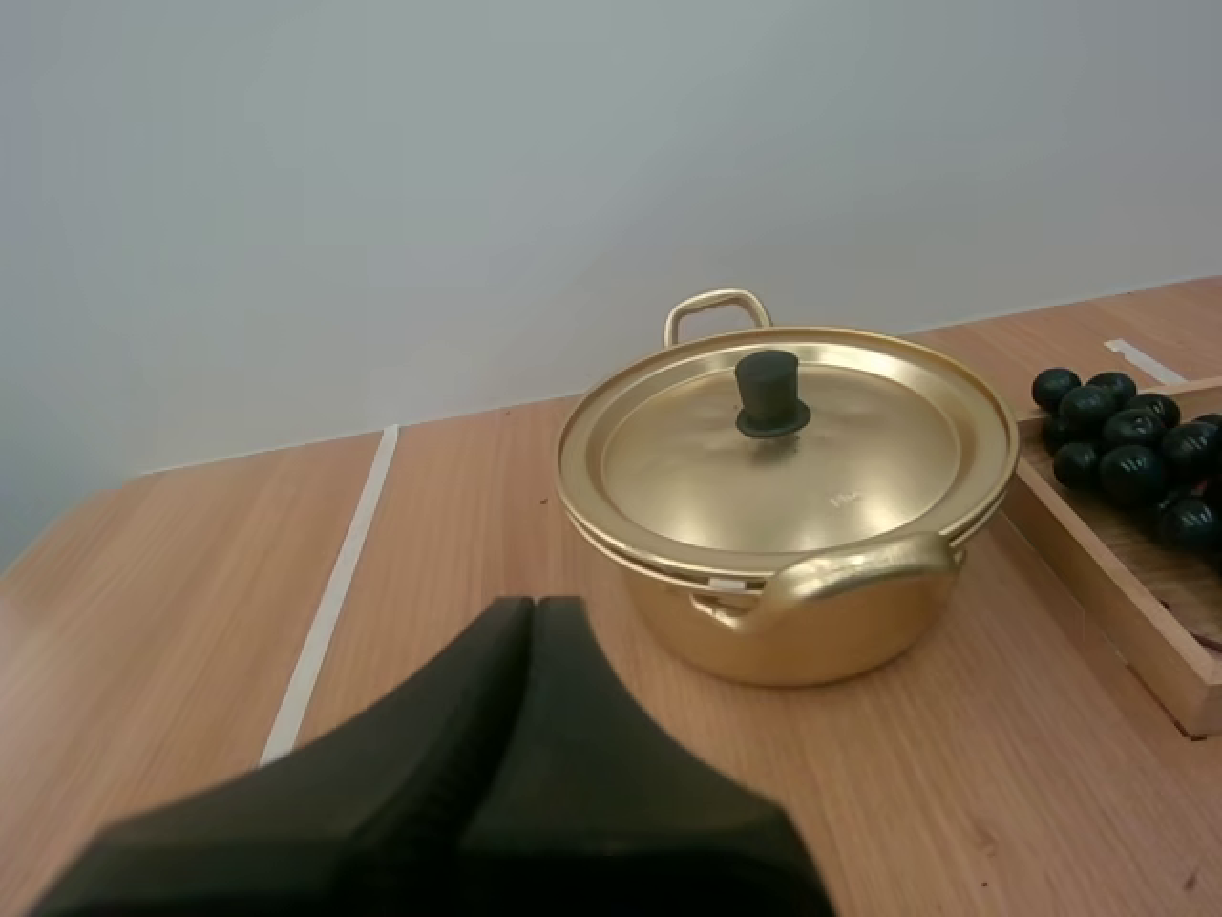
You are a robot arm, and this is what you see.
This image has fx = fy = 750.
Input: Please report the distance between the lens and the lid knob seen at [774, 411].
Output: 27.3cm
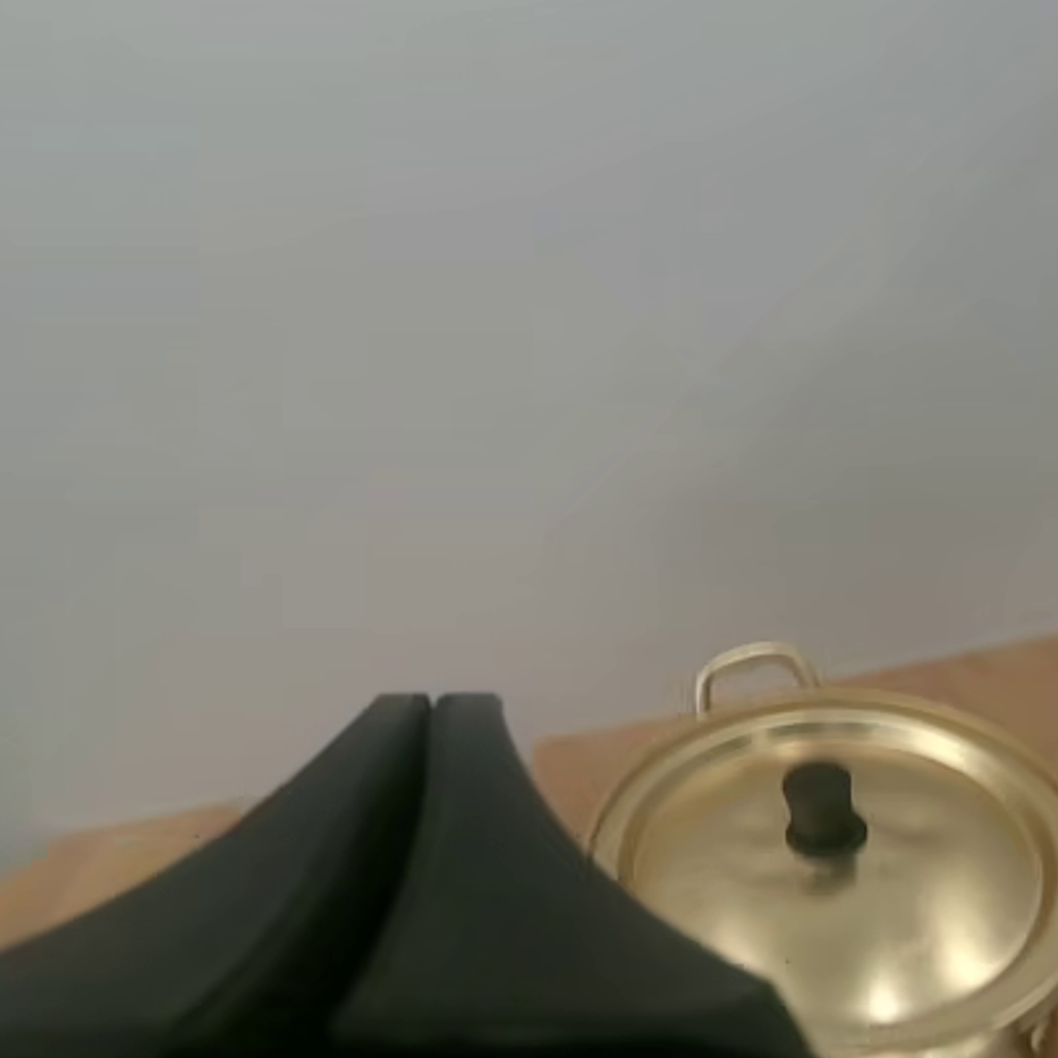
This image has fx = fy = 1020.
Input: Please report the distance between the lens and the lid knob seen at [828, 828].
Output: 33.7cm
